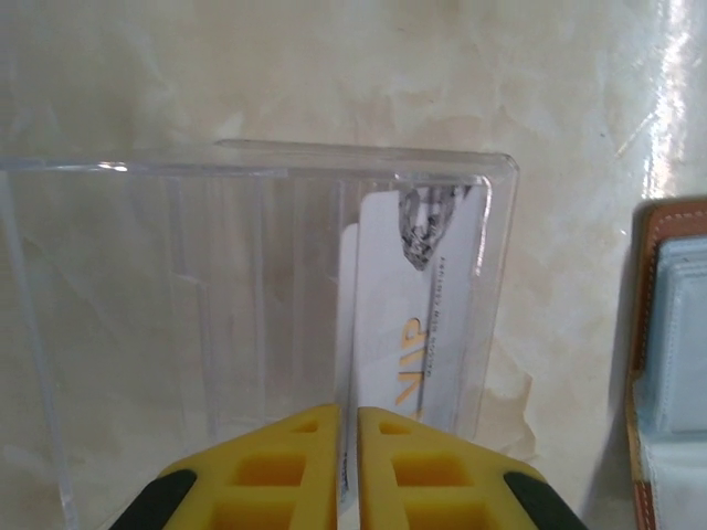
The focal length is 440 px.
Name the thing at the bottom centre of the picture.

A pair of gripper fingers

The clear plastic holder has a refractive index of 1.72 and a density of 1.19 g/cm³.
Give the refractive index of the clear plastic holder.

1.72

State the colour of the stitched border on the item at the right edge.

Brown

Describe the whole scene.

A clear plastic holder with a few printed white cards in it sits on a glossy, marbled surface. Two gripper fingers reach in from the bottom of the picture towards the cards. Part of another item with a stitched edge is visible at the side.

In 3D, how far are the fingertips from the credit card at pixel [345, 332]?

~0.021 m

